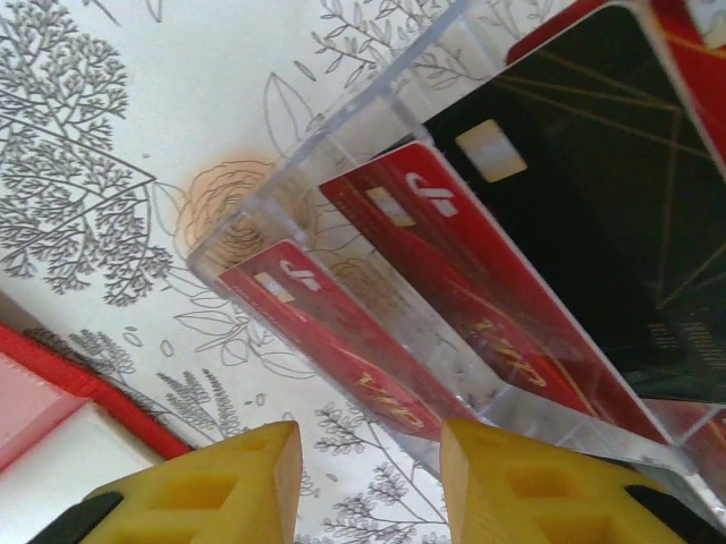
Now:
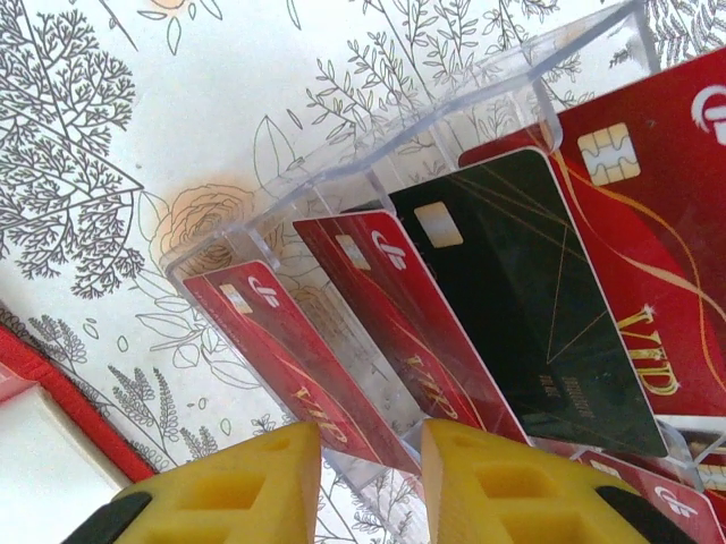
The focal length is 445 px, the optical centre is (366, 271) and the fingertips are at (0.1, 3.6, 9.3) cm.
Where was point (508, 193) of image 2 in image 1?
[582, 83]
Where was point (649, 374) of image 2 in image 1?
out of view
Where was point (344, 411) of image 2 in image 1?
[411, 393]
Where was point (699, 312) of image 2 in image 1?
out of view
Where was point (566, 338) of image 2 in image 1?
[684, 272]
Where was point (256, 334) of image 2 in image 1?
[302, 322]
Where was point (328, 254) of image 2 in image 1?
[364, 216]
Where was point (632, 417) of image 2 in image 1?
out of view
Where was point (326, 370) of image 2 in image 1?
[384, 350]
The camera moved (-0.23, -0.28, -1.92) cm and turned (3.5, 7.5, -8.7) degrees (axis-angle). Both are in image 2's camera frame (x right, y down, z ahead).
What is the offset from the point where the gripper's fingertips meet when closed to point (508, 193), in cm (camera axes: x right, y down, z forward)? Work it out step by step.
In image 1: (582, 83)
Lens distortion: small
With the camera's turn undone = (582, 83) rotated by (-3.5, -7.5, 8.7) degrees = (532, 151)
Disparity in y = 151 - 193 = -42 px
Pixels from centre = 151 - 271 = -120 px
Depth = (focal length * move down - pixels from centre * move ahead) / disparity = (445 * (-0.28) - (-120) * (-1.92)) / (-42) = (-124.6 - 230.4) / (-42) = -355 / (-42) = 8.5 cm
Right of the camera = (x - centre x) * depth / focal length = (508 - 366) * 8.5 / 445 = 2.7 cm
Down from the camera = (y - centre y) * depth / focal length = (193 - 271) * 8.5 / 445 = -1.5 cm
From the fingertips = (right, down, depth) - fingertips = (2.7, -1.5, 8.5) - (0.1, 3.6, 9.3) = (2.6, -5.1, -0.8) cm
Would closing now pinch that exact spot? no
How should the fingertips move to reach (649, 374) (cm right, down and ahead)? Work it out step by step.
In image 1: out of view, so can't triangulate
Depth by eye ≈ 10.9 cm
Right of the camera = (x - centre x) * depth / focal length = (649 - 366) * 10.9 / 445 = 6.9 cm
Down from the camera = (y - centre y) * depth / focal length = (374 - 271) * 10.9 / 445 = 2.5 cm
From the fingertips = (right, down, depth) - fingertips = (6.9, 2.5, 10.9) - (0.1, 3.6, 9.3) = (6.8, -1.1, 1.6) cm
Would closing now pinch that exact spot? no
